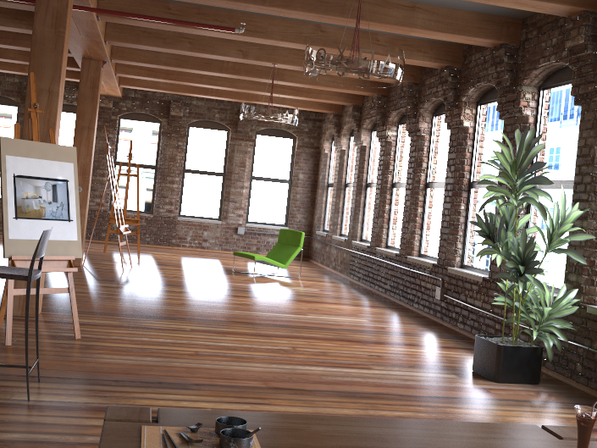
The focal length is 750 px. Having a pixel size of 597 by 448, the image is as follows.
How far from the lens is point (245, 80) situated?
42.6ft

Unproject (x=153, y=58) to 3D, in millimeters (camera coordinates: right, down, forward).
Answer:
(-2183, -2490, 11225)

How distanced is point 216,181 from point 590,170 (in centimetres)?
1106

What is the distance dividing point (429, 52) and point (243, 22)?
2.28 metres

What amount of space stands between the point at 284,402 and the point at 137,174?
33.1 ft

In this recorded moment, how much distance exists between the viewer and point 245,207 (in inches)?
651

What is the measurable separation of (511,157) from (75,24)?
211 inches

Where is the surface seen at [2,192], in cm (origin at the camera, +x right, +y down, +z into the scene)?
(-229, -24, 578)

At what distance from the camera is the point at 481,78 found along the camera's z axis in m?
8.50

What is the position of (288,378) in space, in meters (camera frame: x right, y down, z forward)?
(-0.07, 1.13, 5.51)

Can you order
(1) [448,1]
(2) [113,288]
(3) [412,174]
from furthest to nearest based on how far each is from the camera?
(3) [412,174] > (2) [113,288] > (1) [448,1]

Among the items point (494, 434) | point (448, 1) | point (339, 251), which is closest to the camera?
point (494, 434)

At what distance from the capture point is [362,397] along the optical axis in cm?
520

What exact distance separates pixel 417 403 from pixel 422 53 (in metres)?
5.06

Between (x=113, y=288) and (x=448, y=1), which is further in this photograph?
(x=113, y=288)

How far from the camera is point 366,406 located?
497cm

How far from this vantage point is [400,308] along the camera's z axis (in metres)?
10.1

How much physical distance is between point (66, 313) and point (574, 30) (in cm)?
529

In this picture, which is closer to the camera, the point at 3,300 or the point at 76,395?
the point at 76,395

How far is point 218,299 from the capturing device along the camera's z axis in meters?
9.22

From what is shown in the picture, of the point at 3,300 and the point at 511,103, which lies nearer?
the point at 3,300

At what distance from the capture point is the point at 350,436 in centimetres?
248

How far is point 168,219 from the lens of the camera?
16.2m
